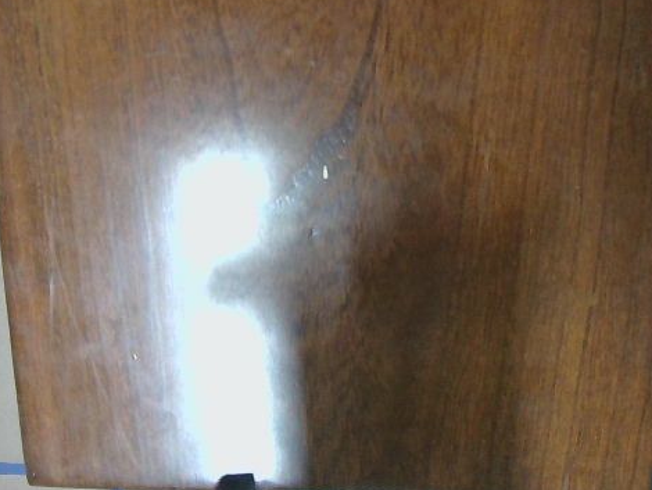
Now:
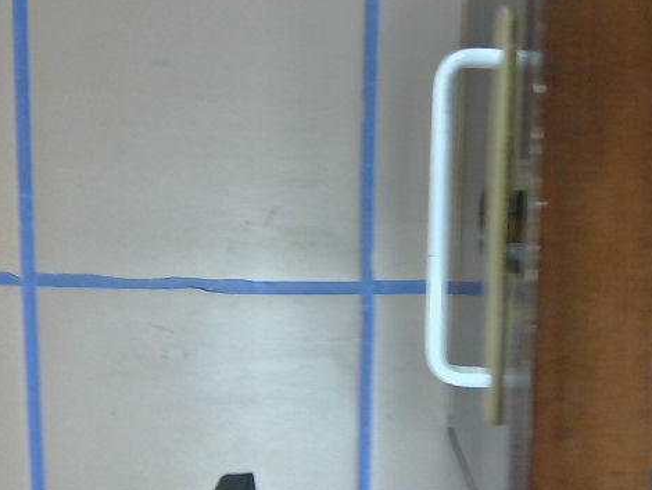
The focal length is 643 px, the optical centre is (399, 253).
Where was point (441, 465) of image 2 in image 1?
hidden
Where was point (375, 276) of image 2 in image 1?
hidden
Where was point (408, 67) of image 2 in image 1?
out of view
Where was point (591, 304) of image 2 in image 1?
[60, 119]
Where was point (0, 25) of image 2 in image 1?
out of view
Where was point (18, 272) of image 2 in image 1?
out of view
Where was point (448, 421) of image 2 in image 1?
hidden
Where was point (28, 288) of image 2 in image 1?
out of view
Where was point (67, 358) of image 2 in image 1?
out of view
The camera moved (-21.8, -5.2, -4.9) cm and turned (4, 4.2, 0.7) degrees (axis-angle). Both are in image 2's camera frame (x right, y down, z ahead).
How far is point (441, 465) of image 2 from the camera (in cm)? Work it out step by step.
Match in image 1: hidden, so can't triangulate
Depth ≈ 49.9 cm
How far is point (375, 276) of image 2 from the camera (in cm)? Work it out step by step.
Match in image 1: hidden, so can't triangulate
Depth ≈ 47.8 cm
